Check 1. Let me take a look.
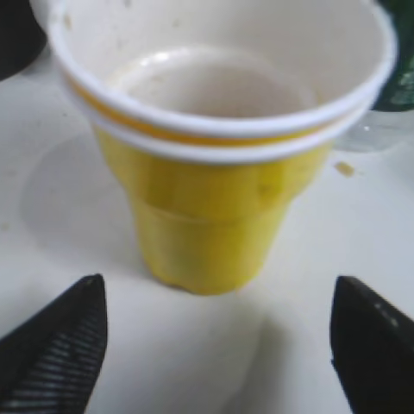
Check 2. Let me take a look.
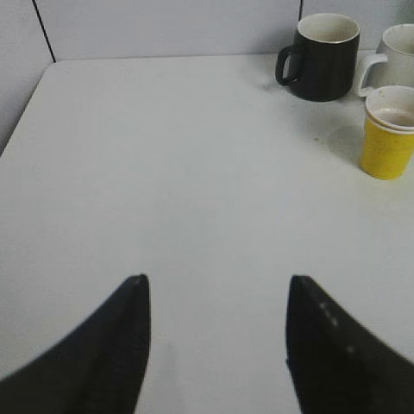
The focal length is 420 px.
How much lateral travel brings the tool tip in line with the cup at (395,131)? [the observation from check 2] 18.2 cm right.
